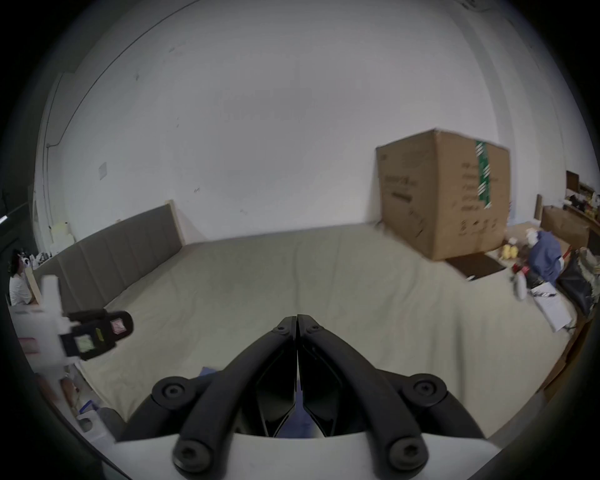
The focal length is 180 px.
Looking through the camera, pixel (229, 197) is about 1113 millimetres away.
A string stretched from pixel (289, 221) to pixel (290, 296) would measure 697 millimetres.
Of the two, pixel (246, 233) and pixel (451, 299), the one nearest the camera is pixel (451, 299).
